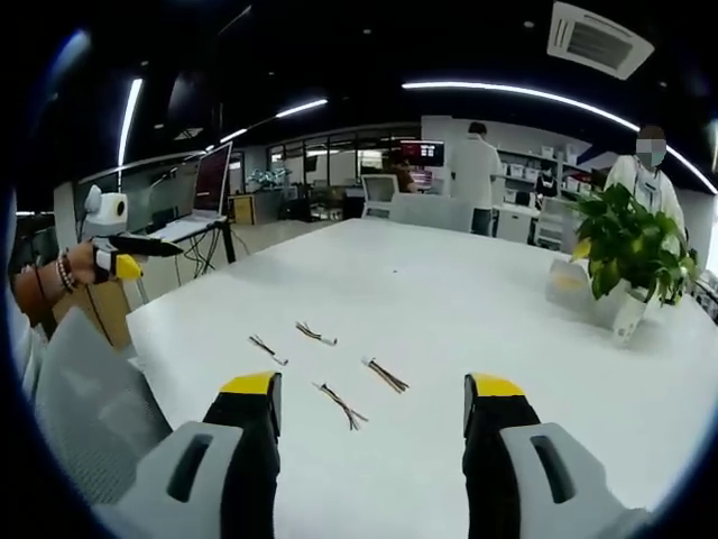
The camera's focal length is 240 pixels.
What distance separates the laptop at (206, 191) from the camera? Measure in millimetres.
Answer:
678 millimetres
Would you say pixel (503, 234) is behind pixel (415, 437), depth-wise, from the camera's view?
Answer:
yes
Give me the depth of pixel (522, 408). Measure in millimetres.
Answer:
67 millimetres
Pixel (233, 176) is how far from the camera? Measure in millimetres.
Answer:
5081 millimetres
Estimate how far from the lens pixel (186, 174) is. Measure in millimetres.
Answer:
4336 millimetres
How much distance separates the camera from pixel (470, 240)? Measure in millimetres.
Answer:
940 millimetres
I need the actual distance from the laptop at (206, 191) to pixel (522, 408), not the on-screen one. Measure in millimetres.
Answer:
953 millimetres
